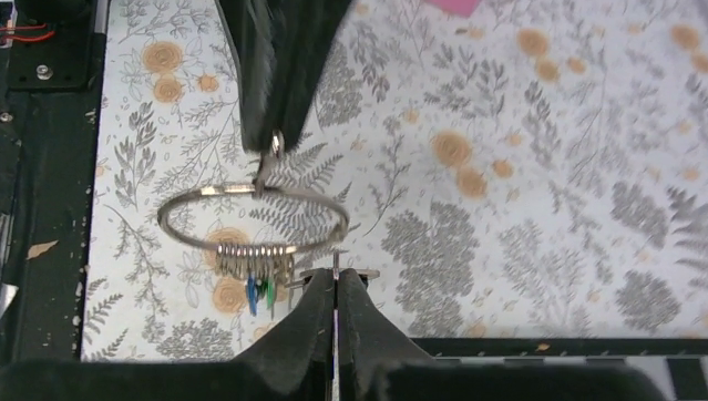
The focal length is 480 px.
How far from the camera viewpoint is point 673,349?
1.342 feet

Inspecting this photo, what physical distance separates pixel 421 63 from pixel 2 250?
43.0 centimetres

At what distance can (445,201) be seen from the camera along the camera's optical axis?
1.505 ft

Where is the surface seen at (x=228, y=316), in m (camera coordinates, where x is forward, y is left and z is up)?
(0.387, 0.103, -0.095)

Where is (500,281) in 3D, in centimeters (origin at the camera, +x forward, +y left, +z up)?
(43.3, -13.1, -7.4)

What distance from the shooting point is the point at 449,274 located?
42.9cm

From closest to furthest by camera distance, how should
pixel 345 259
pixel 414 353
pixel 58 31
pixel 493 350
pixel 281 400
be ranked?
pixel 281 400, pixel 414 353, pixel 493 350, pixel 345 259, pixel 58 31

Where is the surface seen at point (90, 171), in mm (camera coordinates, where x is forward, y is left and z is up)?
(420, 236, 26)

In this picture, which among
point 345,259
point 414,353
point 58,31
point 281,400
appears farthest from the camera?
point 58,31

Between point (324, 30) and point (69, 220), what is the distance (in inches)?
14.12

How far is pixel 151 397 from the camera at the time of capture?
31 millimetres

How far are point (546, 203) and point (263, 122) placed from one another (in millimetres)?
393

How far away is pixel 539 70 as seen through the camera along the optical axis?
1.777 feet

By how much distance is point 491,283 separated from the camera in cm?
43.2

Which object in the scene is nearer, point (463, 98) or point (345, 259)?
point (345, 259)

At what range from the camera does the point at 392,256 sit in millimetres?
428

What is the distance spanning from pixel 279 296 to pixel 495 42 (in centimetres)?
37.1

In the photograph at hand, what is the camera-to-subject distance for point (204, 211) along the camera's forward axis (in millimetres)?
421

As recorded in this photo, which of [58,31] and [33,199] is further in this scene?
[58,31]

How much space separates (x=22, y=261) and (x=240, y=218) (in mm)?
180

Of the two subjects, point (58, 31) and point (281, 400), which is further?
point (58, 31)

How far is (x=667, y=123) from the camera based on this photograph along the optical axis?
536 millimetres

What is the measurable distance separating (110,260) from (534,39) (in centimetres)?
50.1
